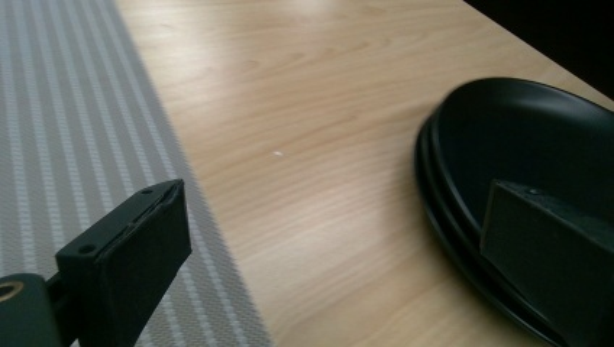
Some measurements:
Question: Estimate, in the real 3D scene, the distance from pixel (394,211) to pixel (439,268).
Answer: Roughly 0.045 meters

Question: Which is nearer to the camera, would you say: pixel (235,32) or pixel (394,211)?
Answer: Pixel (394,211)

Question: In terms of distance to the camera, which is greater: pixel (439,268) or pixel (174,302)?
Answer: Pixel (439,268)

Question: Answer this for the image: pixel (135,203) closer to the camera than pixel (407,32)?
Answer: Yes

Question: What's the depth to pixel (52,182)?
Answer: Roughly 0.181 meters

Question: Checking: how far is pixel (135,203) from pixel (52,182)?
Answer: Roughly 0.151 meters

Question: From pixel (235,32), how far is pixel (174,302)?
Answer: Roughly 0.262 meters

